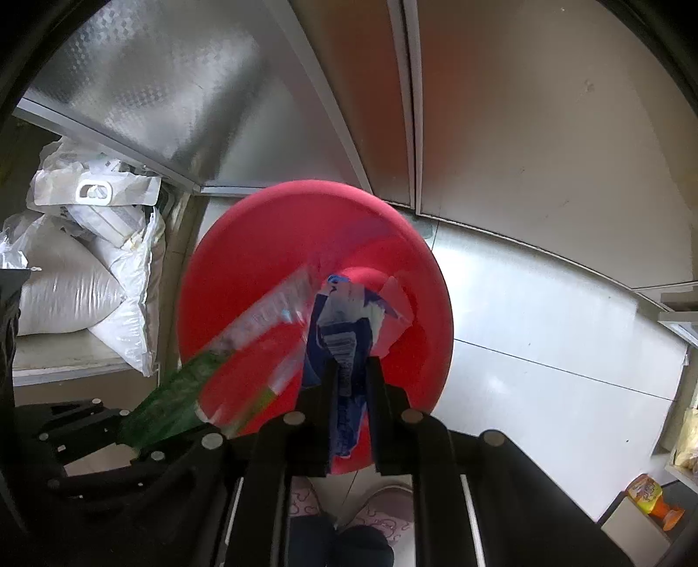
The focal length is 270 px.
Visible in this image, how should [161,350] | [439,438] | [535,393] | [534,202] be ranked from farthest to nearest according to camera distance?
[161,350]
[535,393]
[534,202]
[439,438]

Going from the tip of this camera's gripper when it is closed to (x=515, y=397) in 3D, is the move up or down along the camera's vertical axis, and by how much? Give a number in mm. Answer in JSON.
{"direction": "down", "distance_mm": 107}

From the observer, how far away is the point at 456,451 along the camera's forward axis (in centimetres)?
6.4

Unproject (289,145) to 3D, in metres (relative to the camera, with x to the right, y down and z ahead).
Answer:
(-0.053, -0.130, 0.198)

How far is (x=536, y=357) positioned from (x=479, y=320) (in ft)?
0.35

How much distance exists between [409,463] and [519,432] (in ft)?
1.21

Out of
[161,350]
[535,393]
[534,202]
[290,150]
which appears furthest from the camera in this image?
[161,350]

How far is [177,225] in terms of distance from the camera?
1.238 ft

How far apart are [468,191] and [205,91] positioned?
0.704 feet

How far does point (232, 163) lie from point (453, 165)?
0.23 metres

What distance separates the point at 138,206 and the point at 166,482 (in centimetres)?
42.3

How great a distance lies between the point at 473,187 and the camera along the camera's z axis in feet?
0.60

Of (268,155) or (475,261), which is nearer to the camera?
(268,155)

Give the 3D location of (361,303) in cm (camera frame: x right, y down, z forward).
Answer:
(0.5, 0.3, 12.3)

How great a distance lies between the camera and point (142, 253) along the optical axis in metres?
0.32

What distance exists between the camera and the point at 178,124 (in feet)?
0.54

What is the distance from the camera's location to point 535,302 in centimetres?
30.5

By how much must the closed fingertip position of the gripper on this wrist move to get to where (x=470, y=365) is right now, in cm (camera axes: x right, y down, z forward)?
(16.0, 5.5, 19.5)

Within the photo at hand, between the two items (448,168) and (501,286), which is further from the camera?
(501,286)

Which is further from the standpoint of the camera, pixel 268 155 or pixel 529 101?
pixel 268 155

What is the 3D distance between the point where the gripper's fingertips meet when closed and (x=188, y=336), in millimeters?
121

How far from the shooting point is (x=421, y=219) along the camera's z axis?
332mm

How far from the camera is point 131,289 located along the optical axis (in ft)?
1.03

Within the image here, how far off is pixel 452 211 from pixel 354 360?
0.20 m

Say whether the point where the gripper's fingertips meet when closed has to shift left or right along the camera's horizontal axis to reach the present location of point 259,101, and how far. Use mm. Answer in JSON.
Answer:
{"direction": "left", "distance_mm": 61}

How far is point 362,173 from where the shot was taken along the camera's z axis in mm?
226

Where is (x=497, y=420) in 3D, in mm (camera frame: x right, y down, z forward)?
(211, 178, 312)
